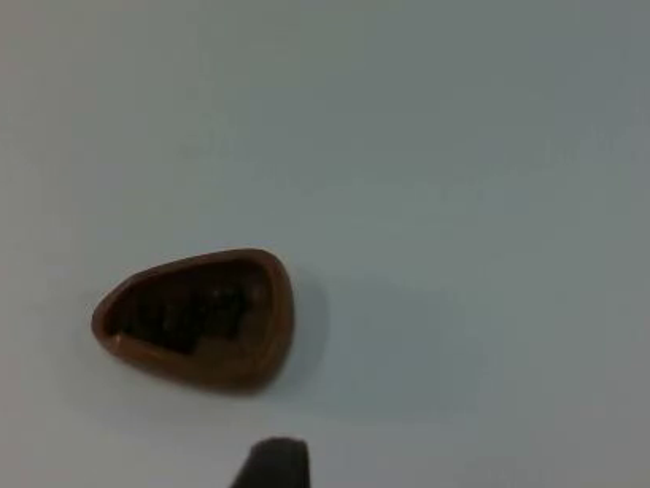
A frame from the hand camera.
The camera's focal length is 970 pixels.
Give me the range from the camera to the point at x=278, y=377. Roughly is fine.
About 46 centimeters.
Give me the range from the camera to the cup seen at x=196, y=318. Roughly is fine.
About 47 centimeters.
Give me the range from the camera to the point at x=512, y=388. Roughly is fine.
About 44 centimeters.
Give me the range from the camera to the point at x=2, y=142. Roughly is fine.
About 57 centimeters.
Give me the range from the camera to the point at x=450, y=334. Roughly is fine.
About 47 centimeters.
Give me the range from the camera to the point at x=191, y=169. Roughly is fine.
About 55 centimeters.
